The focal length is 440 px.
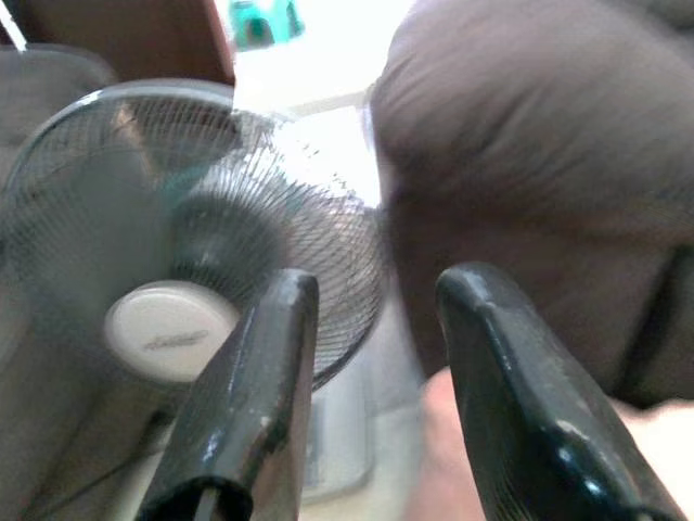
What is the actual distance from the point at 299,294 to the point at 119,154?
1.062 feet

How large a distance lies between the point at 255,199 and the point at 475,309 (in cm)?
32.0

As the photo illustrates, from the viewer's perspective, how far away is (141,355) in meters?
0.357

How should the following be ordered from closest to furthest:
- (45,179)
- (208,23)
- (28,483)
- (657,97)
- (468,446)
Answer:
1. (468,446)
2. (657,97)
3. (45,179)
4. (28,483)
5. (208,23)

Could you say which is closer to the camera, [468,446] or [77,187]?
[468,446]

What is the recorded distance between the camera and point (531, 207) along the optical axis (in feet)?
0.960

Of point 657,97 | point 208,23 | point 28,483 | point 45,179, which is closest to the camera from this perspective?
point 657,97

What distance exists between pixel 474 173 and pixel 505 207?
0.127 feet

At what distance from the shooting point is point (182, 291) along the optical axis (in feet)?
1.033

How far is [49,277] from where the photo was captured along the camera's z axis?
1.170ft

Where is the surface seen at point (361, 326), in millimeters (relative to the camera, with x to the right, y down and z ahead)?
(12, 63, 403)

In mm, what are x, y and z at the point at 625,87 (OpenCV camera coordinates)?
(156, -96, 245)

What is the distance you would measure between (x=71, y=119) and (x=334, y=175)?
0.649 ft

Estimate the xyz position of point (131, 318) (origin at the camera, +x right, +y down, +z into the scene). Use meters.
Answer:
(-0.163, 0.046, 0.329)

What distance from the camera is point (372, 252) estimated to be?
1.271 ft

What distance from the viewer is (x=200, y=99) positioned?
0.318 m

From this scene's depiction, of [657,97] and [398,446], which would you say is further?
[398,446]

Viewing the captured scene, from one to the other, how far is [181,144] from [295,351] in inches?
12.71

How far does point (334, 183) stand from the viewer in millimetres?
358

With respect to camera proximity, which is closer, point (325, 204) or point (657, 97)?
point (657, 97)

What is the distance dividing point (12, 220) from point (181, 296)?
0.161m

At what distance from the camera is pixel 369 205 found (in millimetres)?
362

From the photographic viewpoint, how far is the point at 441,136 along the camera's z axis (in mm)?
269
